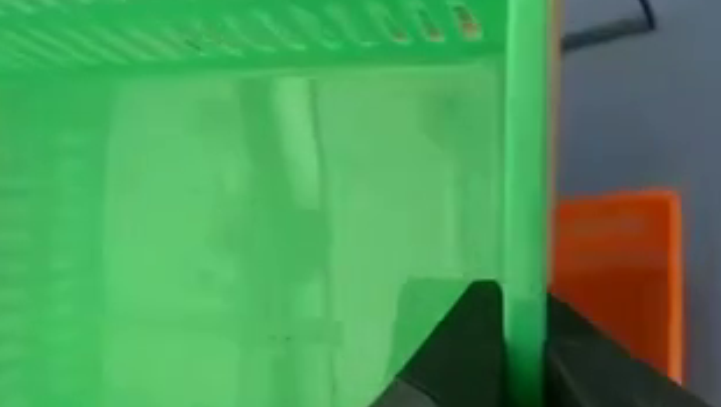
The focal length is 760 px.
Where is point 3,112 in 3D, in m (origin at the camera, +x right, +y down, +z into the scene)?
(-0.098, -0.025, 0.221)

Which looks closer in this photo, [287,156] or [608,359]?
[608,359]

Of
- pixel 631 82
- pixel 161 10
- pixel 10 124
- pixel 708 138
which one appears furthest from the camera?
pixel 631 82

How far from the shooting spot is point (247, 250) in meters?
0.19

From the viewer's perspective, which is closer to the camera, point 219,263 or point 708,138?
point 219,263

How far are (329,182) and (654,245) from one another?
0.707 feet

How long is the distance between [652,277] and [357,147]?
0.23 m

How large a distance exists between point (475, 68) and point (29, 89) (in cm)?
12.7

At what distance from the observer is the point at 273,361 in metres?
0.19

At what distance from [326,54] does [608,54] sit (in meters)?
0.30

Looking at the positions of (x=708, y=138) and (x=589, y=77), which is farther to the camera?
(x=589, y=77)

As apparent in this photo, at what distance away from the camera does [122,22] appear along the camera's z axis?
0.568 feet

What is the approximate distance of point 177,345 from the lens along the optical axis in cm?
19.8

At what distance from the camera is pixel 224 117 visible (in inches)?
7.80

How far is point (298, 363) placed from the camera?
184mm

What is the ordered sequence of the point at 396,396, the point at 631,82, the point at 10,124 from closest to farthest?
the point at 396,396, the point at 10,124, the point at 631,82

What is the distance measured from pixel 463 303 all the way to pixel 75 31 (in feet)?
0.42

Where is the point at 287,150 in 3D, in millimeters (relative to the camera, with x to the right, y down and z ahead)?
(-18, -13, 191)

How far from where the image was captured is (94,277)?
21.0cm

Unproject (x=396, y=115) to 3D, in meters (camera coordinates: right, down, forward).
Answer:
(0.009, -0.021, 0.179)

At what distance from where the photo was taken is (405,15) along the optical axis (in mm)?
153

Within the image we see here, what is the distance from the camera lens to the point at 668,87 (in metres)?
0.40

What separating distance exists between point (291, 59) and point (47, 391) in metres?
0.11
